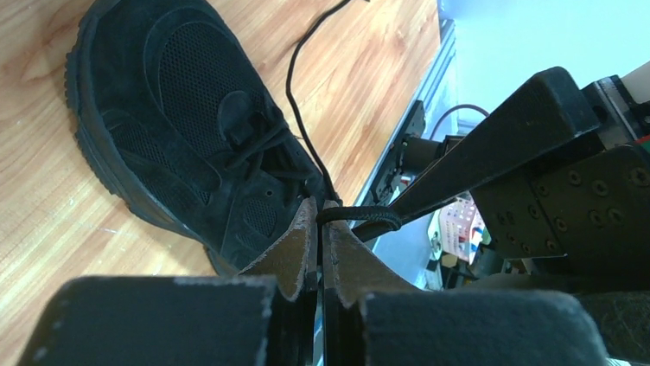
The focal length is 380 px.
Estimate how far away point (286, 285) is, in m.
0.070
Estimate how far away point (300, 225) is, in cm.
11.1
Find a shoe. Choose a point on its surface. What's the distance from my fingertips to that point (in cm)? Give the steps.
Where the fingertips would meet: at (320, 205), depth ≈ 14.9 cm
Shoe: at (194, 151), depth ≈ 19.6 cm
Ahead = object depth − fingertip depth = 19.6 − 14.9 = 4.7 cm
Right of the fingertips ≈ -6.7 cm
Down from the fingertips ≈ -2.3 cm
Total distance = √(ahead² + right² + down²) = √(4.7² + (-6.7)² + (-2.3)²) = 8.5 cm
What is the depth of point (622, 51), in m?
0.637
